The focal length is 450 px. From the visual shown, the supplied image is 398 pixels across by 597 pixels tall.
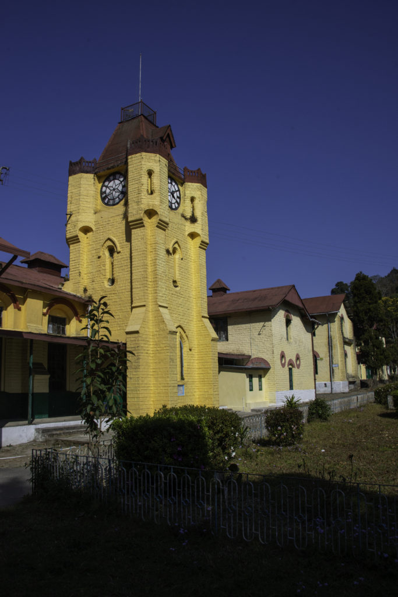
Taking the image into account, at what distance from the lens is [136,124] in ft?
75.3

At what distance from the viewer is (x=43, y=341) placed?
18766 mm

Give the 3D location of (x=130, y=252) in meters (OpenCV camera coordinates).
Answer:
(-3.02, -2.05, 19.95)

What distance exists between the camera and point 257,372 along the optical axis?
2708cm

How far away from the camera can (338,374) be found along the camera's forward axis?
129ft

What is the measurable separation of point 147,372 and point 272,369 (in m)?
11.5

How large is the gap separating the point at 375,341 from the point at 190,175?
2660cm

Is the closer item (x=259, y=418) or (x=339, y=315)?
(x=259, y=418)

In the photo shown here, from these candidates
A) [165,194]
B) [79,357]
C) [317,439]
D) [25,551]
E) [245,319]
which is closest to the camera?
[25,551]

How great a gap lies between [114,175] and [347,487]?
1752 centimetres

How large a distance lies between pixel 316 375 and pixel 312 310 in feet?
19.0

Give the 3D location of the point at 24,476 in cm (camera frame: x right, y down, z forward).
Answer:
(-396, 403, 1019)

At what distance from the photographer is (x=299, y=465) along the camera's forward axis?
9383 mm

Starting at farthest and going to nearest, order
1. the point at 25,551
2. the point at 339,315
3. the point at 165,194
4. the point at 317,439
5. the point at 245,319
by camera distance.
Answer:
the point at 339,315, the point at 245,319, the point at 165,194, the point at 317,439, the point at 25,551

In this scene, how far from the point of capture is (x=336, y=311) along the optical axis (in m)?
38.7

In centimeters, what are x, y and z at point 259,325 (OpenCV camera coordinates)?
(379, 166, 2816)

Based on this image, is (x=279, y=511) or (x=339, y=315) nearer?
(x=279, y=511)

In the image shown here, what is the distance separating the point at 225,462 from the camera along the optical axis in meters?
10.6

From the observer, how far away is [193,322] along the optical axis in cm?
2177

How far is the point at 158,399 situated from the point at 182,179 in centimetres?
1108

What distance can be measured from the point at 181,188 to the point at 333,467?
16302 millimetres

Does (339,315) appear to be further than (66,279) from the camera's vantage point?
Yes

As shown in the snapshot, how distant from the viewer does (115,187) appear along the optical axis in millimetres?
21312
